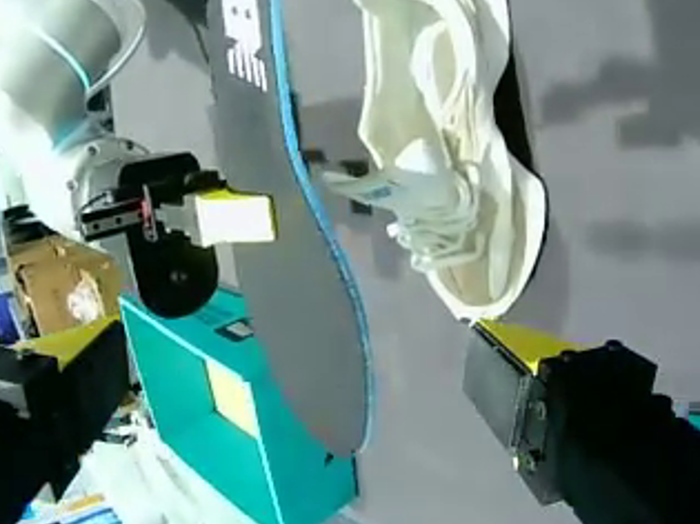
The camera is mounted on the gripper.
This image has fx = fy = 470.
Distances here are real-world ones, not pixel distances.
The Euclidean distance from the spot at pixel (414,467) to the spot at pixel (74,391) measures 55.0 centimetres.
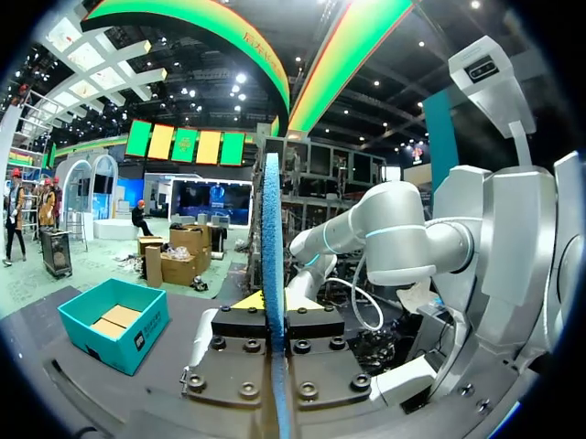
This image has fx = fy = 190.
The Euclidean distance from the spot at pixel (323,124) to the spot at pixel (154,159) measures 654.2 centimetres.
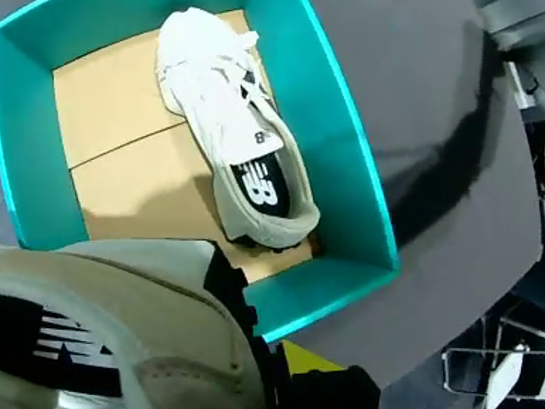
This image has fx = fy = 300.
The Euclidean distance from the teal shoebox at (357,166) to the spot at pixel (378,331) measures 29.4 centimetres.
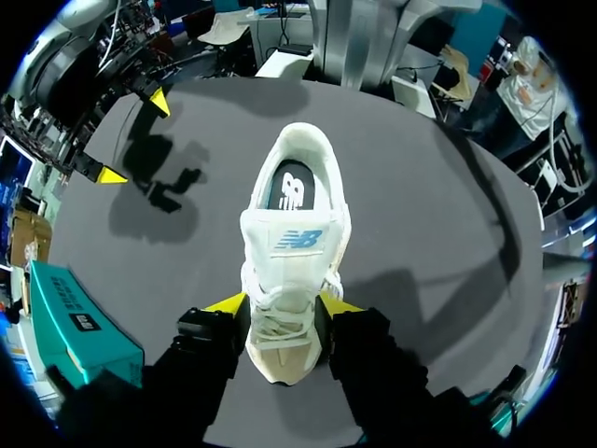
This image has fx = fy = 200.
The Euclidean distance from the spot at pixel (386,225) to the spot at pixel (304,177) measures 13.8 centimetres.
